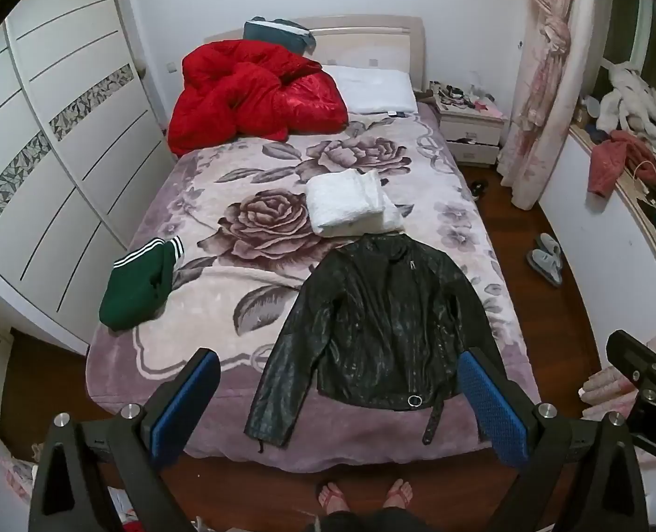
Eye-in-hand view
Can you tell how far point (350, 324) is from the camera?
806 mm.
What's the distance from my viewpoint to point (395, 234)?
997 mm.
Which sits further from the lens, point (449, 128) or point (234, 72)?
Point (449, 128).
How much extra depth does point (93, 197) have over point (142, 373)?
567 mm.
